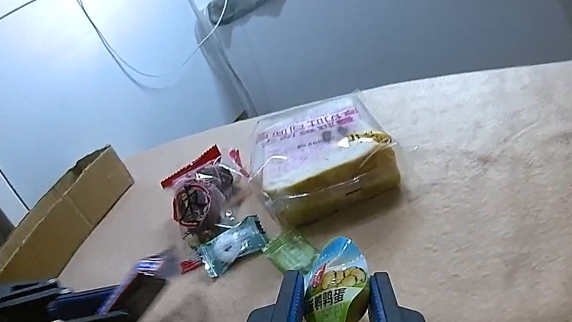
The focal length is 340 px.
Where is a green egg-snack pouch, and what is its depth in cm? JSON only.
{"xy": [333, 299], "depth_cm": 10.5}
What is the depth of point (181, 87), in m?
0.72
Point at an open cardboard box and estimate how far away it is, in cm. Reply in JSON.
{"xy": [62, 214], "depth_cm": 31.1}
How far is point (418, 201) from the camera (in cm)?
18.9
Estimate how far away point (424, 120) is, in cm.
25.5
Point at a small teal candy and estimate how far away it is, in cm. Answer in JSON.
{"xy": [231, 249], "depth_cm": 20.7}
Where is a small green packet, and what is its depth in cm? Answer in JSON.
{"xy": [292, 253], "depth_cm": 19.1}
